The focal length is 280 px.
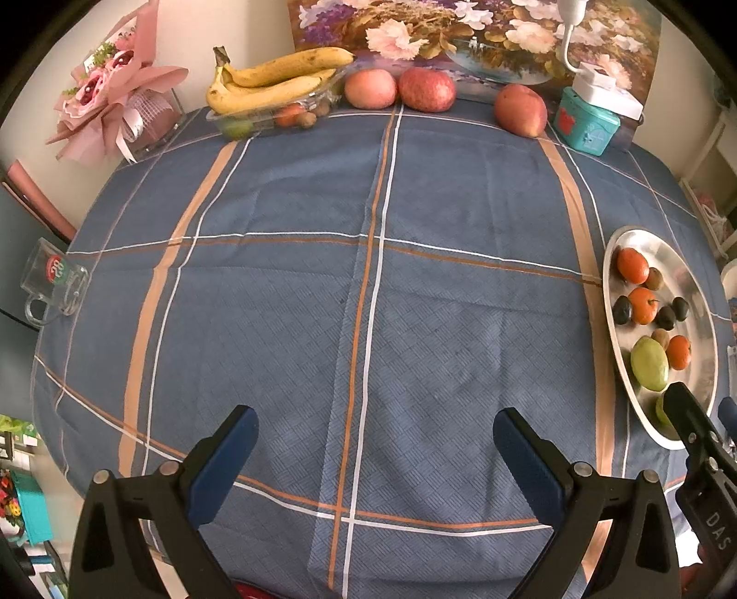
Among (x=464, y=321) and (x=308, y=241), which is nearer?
(x=464, y=321)

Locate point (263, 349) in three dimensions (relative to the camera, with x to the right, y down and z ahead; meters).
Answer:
(-0.081, 0.019, 0.200)

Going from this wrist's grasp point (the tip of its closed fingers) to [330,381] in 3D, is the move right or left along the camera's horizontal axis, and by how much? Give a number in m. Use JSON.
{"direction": "left", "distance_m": 0.028}

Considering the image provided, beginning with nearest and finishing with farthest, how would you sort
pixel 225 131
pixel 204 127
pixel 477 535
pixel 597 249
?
pixel 477 535 < pixel 597 249 < pixel 225 131 < pixel 204 127

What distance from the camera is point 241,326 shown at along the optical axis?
8.16 inches

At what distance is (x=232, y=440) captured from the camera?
3.16 inches

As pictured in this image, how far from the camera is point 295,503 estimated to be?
15.9 cm

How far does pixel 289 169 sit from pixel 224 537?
35.1 centimetres

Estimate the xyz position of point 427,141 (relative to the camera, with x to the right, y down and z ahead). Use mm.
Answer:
(62, -204, 264)

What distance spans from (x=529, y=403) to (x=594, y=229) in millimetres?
200

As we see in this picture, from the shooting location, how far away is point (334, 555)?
14.4 centimetres

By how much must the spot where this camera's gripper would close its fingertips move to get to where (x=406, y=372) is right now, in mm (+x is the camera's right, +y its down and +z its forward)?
(23, -2, 58)

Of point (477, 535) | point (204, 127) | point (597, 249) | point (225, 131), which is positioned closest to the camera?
point (477, 535)

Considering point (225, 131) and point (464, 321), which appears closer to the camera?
point (464, 321)

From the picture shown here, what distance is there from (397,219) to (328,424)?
172 millimetres

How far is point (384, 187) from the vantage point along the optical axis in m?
0.24

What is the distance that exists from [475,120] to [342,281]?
0.958ft

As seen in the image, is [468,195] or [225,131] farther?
[225,131]

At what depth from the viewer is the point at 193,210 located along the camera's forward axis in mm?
260

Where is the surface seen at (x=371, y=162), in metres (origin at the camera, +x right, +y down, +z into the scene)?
(-0.001, -0.166, 0.258)

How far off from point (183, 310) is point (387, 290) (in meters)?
0.18

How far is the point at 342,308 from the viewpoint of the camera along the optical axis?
0.679 feet

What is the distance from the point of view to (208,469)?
6.4 cm

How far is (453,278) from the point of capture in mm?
209

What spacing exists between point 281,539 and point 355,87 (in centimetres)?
47.2

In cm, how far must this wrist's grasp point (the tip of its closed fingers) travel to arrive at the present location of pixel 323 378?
6.9

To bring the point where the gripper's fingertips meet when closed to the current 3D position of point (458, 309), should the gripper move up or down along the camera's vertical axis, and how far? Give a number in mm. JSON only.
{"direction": "up", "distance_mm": 45}
